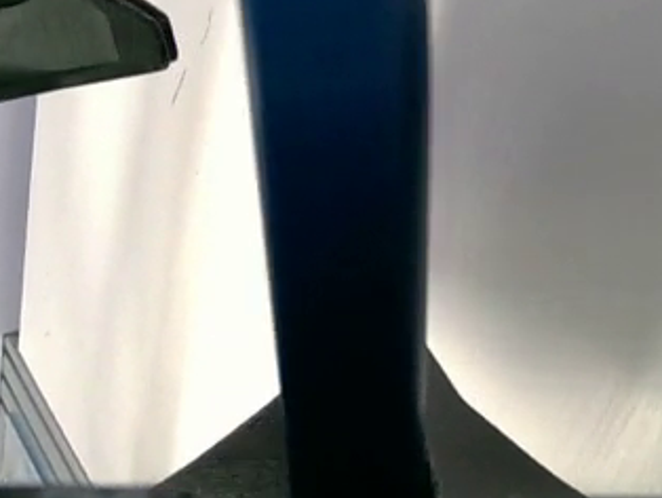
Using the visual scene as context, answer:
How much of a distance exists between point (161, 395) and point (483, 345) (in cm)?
27.0

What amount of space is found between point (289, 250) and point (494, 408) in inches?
9.12

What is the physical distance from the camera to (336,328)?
0.210ft

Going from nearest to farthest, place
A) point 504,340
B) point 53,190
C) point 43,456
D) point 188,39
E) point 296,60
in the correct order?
1. point 296,60
2. point 504,340
3. point 188,39
4. point 53,190
5. point 43,456

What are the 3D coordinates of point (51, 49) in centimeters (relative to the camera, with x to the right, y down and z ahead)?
(-6.9, -5.0, 21.0)

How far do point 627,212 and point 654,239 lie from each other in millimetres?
11

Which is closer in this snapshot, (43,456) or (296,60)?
(296,60)

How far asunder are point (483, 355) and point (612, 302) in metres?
0.057

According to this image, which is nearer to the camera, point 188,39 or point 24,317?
point 188,39

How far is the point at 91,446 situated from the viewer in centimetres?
60.4

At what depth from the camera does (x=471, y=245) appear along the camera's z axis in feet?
0.913

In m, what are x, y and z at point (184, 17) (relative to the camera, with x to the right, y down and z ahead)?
(-0.073, -0.115, 0.417)

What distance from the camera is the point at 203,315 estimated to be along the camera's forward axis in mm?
439

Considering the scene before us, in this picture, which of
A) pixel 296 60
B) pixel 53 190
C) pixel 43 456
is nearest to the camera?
pixel 296 60

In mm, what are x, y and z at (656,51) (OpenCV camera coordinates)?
(87, -53, 215)

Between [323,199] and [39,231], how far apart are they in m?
0.619

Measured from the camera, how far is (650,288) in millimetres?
225

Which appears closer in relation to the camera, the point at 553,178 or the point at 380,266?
the point at 380,266

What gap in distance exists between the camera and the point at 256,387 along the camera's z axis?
40.5cm

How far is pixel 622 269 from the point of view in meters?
0.231

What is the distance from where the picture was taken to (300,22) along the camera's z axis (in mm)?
54

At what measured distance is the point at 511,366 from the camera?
0.271 meters

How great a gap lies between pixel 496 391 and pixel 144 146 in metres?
0.275
